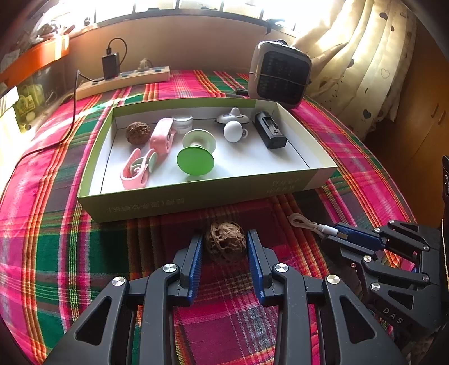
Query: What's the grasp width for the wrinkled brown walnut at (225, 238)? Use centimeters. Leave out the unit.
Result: 2.6
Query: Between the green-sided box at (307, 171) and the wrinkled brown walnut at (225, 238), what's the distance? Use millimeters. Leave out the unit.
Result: 97
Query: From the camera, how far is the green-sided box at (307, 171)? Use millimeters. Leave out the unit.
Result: 143
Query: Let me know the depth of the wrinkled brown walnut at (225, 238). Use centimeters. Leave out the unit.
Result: 10.2
